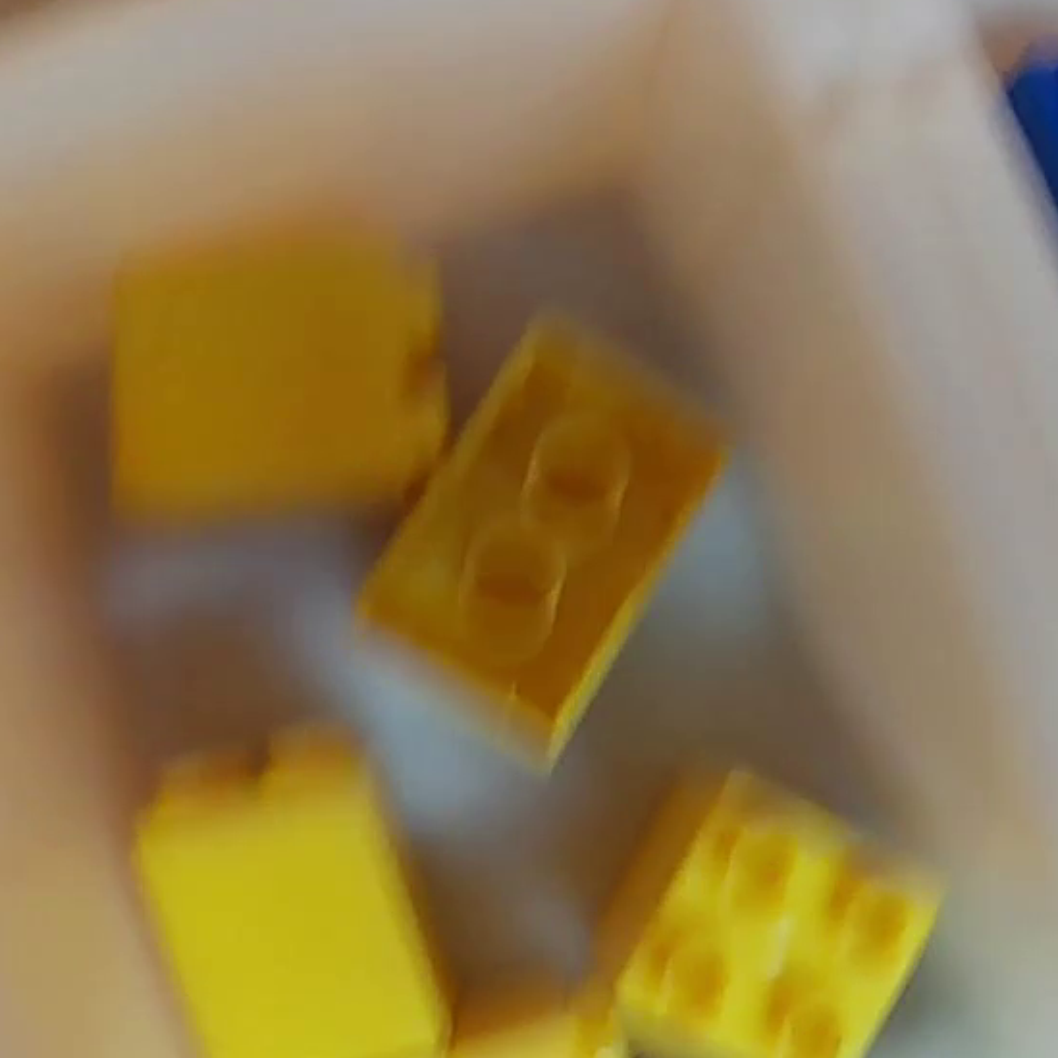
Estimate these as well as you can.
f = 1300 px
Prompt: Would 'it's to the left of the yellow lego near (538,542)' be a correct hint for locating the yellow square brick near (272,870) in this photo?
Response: yes

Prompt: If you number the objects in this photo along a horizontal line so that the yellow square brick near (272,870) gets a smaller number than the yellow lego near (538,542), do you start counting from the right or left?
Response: left

